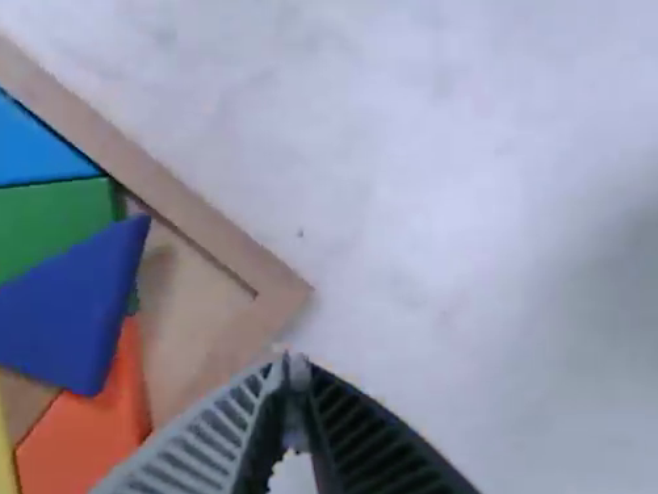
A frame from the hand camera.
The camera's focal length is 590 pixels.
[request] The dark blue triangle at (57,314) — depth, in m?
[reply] Maybe 0.140 m.
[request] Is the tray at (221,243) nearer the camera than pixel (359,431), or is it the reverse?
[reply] Pixel (359,431), by the look of it.
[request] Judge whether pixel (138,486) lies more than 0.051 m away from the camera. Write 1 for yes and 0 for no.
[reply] 1
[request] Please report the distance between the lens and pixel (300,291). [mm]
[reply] That's 147 mm.
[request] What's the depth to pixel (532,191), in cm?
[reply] About 14.8 cm from the camera.
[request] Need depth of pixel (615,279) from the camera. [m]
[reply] Estimated at 0.149 m.
